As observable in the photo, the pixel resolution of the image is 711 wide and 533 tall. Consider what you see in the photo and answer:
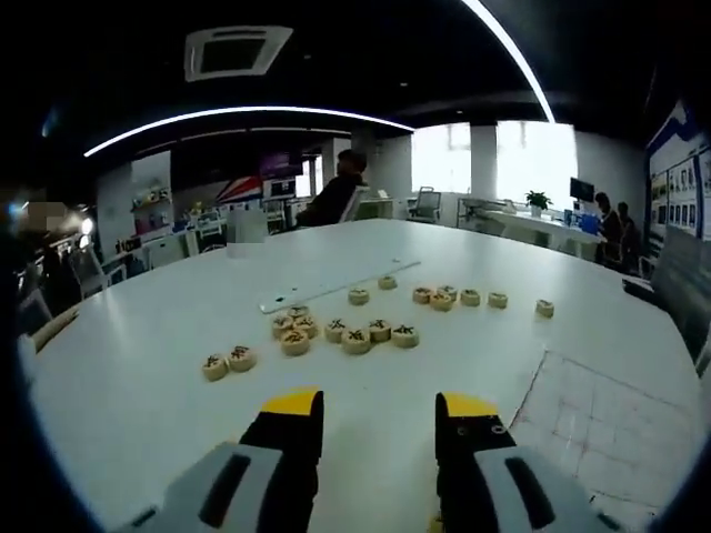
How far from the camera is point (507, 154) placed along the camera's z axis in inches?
137.42

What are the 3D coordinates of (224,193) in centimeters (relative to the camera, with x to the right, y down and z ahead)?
(-332.1, -211.5, 425.0)

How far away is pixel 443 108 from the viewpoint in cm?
351.0

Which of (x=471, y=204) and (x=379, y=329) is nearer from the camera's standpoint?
(x=379, y=329)

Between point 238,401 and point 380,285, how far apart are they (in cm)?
24.0

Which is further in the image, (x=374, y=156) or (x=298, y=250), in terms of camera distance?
(x=374, y=156)

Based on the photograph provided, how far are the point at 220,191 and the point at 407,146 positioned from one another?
4.571 m

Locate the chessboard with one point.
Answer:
(606, 416)

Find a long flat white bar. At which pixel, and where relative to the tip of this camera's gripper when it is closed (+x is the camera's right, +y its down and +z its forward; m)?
(333,287), offset (-0.053, -0.051, 0.220)

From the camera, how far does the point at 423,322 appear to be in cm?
24.6

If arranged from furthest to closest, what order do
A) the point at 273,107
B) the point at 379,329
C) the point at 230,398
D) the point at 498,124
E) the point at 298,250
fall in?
the point at 498,124 → the point at 273,107 → the point at 298,250 → the point at 379,329 → the point at 230,398

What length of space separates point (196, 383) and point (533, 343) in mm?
324

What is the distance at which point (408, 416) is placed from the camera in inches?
5.41

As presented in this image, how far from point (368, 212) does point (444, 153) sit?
243.8 centimetres

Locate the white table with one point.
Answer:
(146,366)

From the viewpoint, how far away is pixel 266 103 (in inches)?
103.55

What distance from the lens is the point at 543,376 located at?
15.0cm

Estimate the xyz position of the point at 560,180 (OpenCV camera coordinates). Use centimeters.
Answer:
(337.7, -191.1, 285.2)

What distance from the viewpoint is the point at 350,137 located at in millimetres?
5458

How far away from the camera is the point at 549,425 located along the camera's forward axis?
106 millimetres
